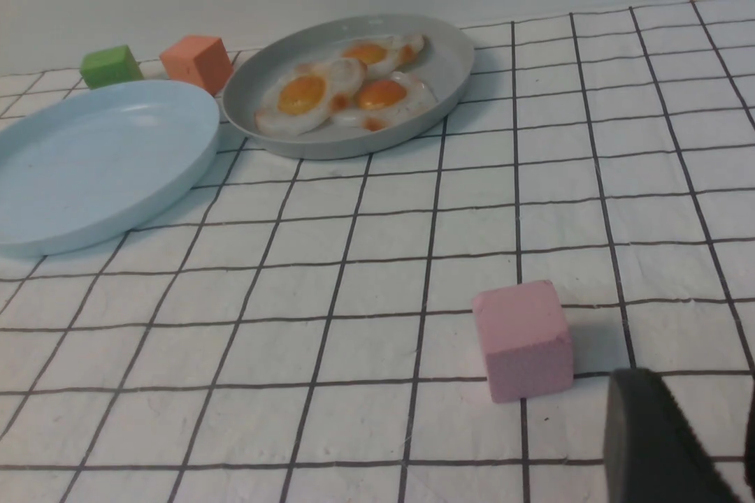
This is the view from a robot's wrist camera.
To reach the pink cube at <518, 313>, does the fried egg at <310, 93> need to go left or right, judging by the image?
right

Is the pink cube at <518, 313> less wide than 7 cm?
yes

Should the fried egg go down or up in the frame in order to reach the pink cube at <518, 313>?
down

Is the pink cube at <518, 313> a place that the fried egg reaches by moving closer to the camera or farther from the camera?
closer

